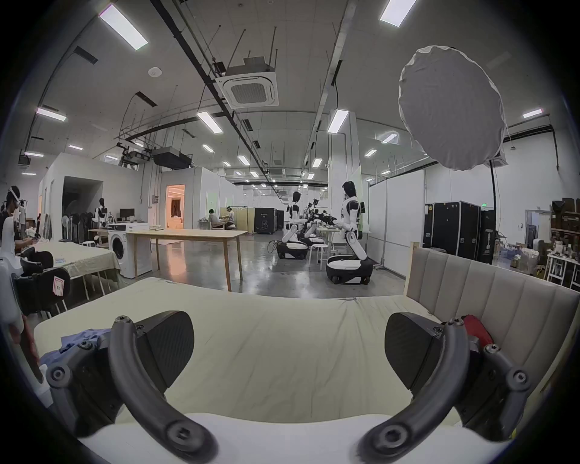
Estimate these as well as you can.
Along the camera's viewing axis, point x=265, y=367 is 1.5 ft out.
The distance between the lens and point x=339, y=282 is 7.8 ft.
Point x=206, y=146 has a depth from the camera of 25.0 ft.
The depth of point x=430, y=235 is 10.9 ft.
Taking depth into account, point x=339, y=282 and point x=285, y=155 are 26.9 ft apart.
The camera sees point x=368, y=355 at a depth of 1.6 ft.
The range from the camera to point x=209, y=144 is 25.2 ft.
Along the camera's viewing axis, point x=285, y=155 is 29.0 ft out.
